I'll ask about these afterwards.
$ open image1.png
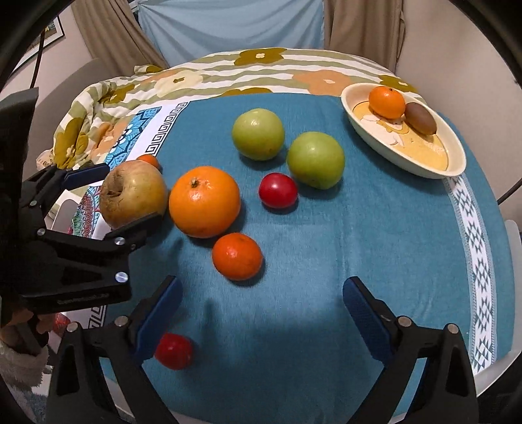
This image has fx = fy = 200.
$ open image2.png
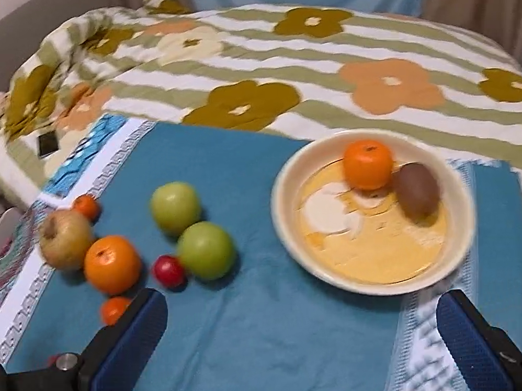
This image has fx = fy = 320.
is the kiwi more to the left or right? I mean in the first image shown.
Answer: right
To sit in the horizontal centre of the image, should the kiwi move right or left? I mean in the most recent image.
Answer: left
